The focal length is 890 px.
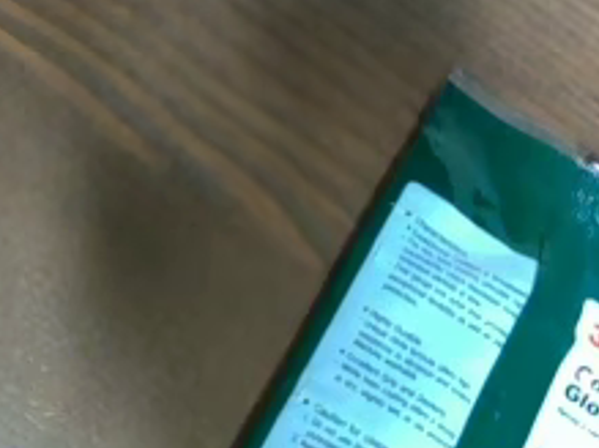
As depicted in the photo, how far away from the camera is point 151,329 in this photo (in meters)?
0.27

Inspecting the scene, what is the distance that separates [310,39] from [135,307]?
4.29 inches

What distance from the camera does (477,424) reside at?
0.912 feet

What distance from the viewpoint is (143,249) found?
275mm

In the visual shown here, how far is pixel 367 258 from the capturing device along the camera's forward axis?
28.4 cm

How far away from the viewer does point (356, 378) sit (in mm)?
272

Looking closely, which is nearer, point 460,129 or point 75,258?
point 75,258

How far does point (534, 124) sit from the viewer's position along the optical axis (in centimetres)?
32.0

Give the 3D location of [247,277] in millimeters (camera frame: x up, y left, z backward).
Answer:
(-17, 17, -282)

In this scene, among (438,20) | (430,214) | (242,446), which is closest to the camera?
(242,446)

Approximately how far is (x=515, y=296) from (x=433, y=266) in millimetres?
29

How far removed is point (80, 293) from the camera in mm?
267

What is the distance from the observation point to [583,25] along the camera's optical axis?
33.5 cm

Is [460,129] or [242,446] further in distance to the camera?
[460,129]

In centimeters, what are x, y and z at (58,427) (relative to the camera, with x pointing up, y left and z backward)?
(-6.0, 7.1, -25.8)

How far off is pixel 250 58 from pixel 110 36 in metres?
0.05

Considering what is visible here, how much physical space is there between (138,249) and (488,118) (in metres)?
0.13

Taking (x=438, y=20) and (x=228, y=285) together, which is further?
(x=438, y=20)

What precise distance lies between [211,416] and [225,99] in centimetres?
10.2

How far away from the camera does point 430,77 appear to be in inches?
12.34

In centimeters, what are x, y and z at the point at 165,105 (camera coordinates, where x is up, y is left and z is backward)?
(3.9, 4.4, -28.5)

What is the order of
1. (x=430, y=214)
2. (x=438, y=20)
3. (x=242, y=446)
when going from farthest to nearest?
1. (x=438, y=20)
2. (x=430, y=214)
3. (x=242, y=446)

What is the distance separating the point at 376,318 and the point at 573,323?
0.218 ft
